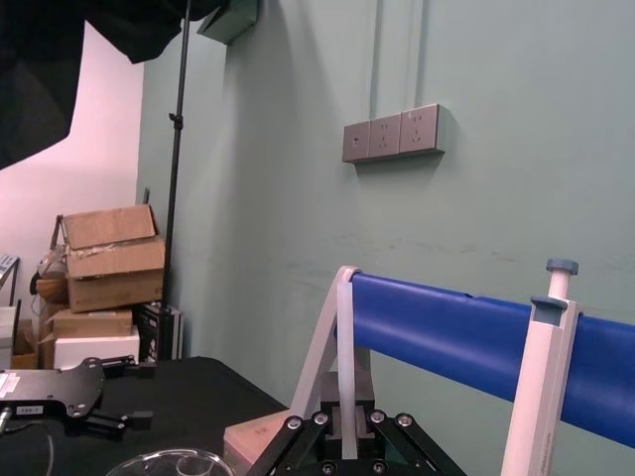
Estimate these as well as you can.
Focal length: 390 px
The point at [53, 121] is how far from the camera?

1.119 m

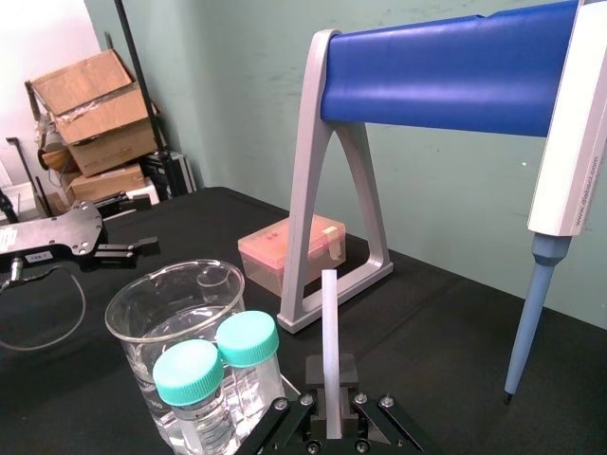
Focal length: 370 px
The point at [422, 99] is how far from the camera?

0.252 m

